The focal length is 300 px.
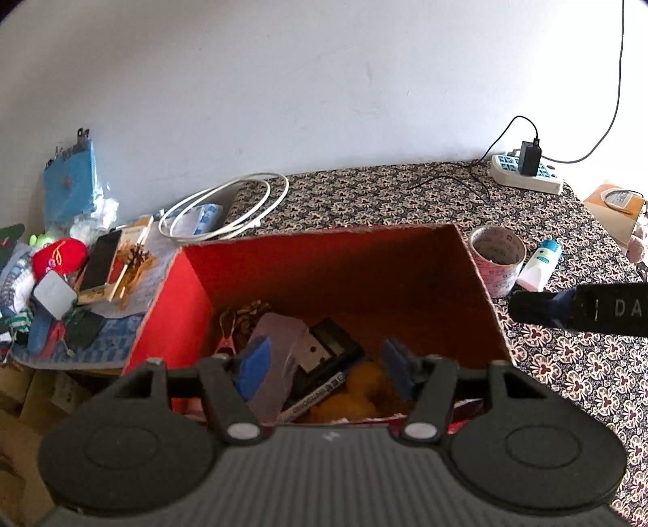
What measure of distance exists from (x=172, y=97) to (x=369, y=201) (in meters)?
0.499

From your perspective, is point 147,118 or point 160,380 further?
point 147,118

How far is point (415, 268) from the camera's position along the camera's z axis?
31.8 centimetres

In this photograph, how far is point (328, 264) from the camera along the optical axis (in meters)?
0.315

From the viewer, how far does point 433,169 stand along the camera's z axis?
61.2cm

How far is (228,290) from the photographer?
0.339 m

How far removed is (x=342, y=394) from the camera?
0.873 feet

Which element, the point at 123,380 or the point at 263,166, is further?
the point at 263,166

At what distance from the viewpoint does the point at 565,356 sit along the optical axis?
282 mm

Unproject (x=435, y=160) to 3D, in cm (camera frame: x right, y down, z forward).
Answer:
(23.7, -25.9, 64.2)

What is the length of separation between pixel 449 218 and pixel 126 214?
0.847 m

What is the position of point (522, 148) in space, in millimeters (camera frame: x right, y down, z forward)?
(388, -255, 494)

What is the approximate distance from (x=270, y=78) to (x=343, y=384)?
1.891 feet

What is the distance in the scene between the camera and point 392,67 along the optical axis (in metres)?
0.501

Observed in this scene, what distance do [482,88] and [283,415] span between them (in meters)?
0.701

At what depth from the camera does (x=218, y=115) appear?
0.563 metres

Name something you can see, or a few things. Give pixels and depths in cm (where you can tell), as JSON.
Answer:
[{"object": "white wall", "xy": [284, 81], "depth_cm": 52.2}, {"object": "table", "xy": [567, 365], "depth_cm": 27.3}, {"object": "coiled white cable", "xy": [227, 207]}, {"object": "marker", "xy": [320, 395], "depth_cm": 26.7}]

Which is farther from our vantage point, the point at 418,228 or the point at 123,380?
the point at 418,228
